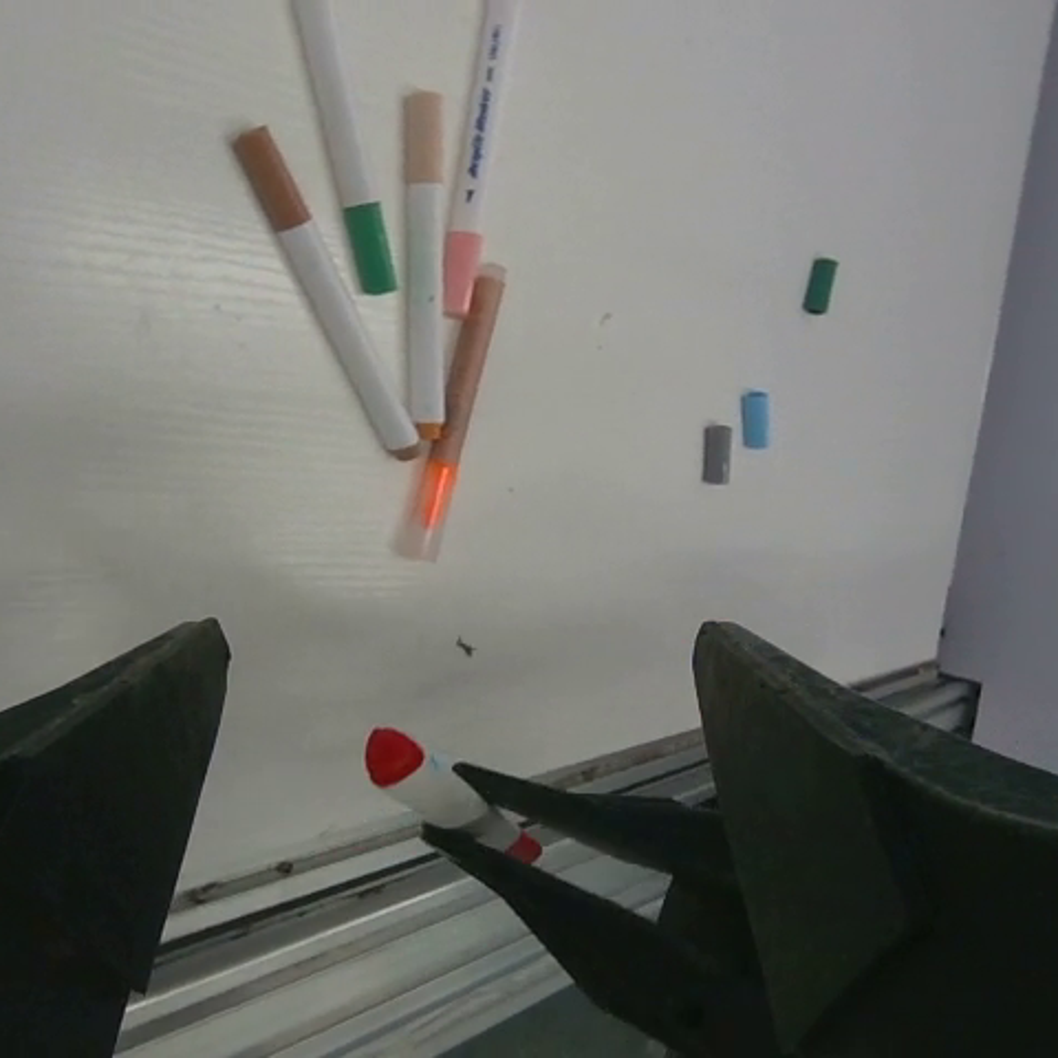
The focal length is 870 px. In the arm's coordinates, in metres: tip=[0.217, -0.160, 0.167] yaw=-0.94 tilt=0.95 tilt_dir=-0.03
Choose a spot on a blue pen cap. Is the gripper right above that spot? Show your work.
Blue pen cap: at (754, 402)
Going straight down, the gripper lands at: (139, 519)
Error right in the picture ≈ 0.330 m
Error up in the picture ≈ 0.028 m
Picture right, in the arm's axes = (cos(yaw), sin(yaw)) = (cos(-0.94), sin(-0.94)) = (0.590, -0.808)
Picture up, in the arm's axes = (-sin(yaw), cos(yaw)) = (0.808, 0.590)
Move = error right · picture right + error up · picture up = 0.330 · (0.590, -0.808) + 0.028 · (0.808, 0.590) = (0.217, -0.250) m
Target = tip + move = (0.217, -0.160) + (0.217, -0.250) = (0.434, -0.410) m
Length of the move = √(0.217² + (-0.250)²) = 0.331 m
Lined up (within 0.02 m)? 0.331 ≥ 0.02, so no
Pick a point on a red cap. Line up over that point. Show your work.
Red cap: at (391, 754)
Going straight down, the gripper lands at: (139, 519)
Error right in the picture ≈ 0.007 m
Error up in the picture ≈ -0.035 m
Picture right, in the arm's axes = (cos(yaw), sin(yaw)) = (cos(-0.94), sin(-0.94)) = (0.590, -0.808)
Picture up, in the arm's axes = (-sin(yaw), cos(yaw)) = (0.808, 0.590)
Move = error right · picture right + error up · picture up = 0.007 · (0.590, -0.808) + (-0.035) · (0.808, 0.590) = (-0.024, -0.026) m
Target = tip + move = (0.217, -0.160) + (-0.024, -0.026) = (0.193, -0.186) m
Length of the move = √((-0.024)² + (-0.026)²) = 0.035 m
Lined up already (within 0.02 m)? 0.035 ≥ 0.02, so no
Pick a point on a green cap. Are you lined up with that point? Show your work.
Green cap: at (366, 232)
Going straight down, the gripper lands at: (139, 519)
Error right in the picture ≈ 0.081 m
Error up in the picture ≈ 0.092 m
Picture right, in the arm's axes = (cos(yaw), sin(yaw)) = (cos(-0.94), sin(-0.94)) = (0.590, -0.808)
Picture up, in the arm's axes = (-sin(yaw), cos(yaw)) = (0.808, 0.590)
Move = error right · picture right + error up · picture up = 0.081 · (0.590, -0.808) + 0.092 · (0.808, 0.590) = (0.122, -0.011) m
Target = tip + move = (0.217, -0.160) + (0.122, -0.011) = (0.339, -0.171) m
Length of the move = √(0.122² + (-0.011)²) = 0.122 m
Lined up (within 0.02 m)? 0.122 ≥ 0.02, so no
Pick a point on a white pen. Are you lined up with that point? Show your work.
White pen: at (474, 153)
Going straight down, the gripper lands at: (139, 519)
Error right in the picture ≈ 0.129 m
Error up in the picture ≈ 0.125 m
Picture right, in the arm's axes = (cos(yaw), sin(yaw)) = (cos(-0.94), sin(-0.94)) = (0.590, -0.808)
Picture up, in the arm's axes = (-sin(yaw), cos(yaw)) = (0.808, 0.590)
Move = error right · picture right + error up · picture up = 0.129 · (0.590, -0.808) + 0.125 · (0.808, 0.590) = (0.177, -0.030) m
Target = tip + move = (0.217, -0.160) + (0.177, -0.030) = (0.394, -0.190) m
Length of the move = √(0.177² + (-0.030)²) = 0.180 m
Lined up (within 0.02 m)? 0.180 ≥ 0.02, so no
